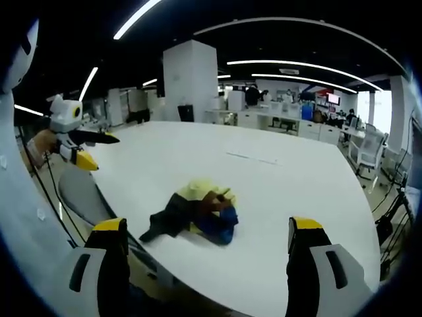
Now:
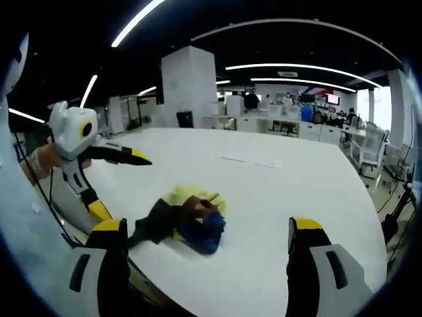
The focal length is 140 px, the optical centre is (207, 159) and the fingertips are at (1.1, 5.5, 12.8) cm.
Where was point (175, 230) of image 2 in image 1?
[192, 224]
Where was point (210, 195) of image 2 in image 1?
[222, 190]
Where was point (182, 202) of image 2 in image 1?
[202, 197]
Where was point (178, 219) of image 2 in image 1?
[195, 213]
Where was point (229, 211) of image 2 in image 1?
[239, 205]
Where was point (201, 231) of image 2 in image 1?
[217, 223]
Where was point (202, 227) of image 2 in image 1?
[218, 220]
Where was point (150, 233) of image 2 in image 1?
[166, 227]
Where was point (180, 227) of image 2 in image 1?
[197, 220]
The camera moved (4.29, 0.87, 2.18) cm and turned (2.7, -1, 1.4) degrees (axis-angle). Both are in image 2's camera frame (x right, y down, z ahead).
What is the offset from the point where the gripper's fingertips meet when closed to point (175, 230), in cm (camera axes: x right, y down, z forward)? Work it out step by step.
Same point in image 1: (192, 224)
Lens distortion: too large to triangulate
Estimated depth ≈ 26.9 cm
Right of the camera ≈ -7.0 cm
Down from the camera ≈ 15.5 cm
Offset = (right, down, depth) − fingertips = (-7.0, 15.5, 26.9) − (1.1, 5.5, 12.8) = (-8.1, 10.0, 14.1) cm
Between the fingers? no
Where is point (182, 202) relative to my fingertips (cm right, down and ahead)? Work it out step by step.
Same point in image 1: (202, 197)
Lens distortion: small
With the camera's turn undone = (202, 197) rotated by (-2.7, 1, -1.4) degrees = (205, 204)
Parallax in x = 205 − 182 = 23 px
Pixels from centre = 205 − 207 = -2 px
Depth = (focal length × move right − pixels from centre × move ahead) / parallax = (140 × 4.29 − (-2) × 2.18) / 23 = (600.6 − (-4.36)) / 23 = 604.96 / 23 = 26.3 cm
Right of the camera ≈ -5.0 cm
Down from the camera ≈ 8.5 cm
Offset = (right, down, depth) − fingertips = (-5.0, 8.5, 26.3) − (1.1, 5.5, 12.8) = (-6.1, 3.0, 13.5) cm
Between the fingers? no
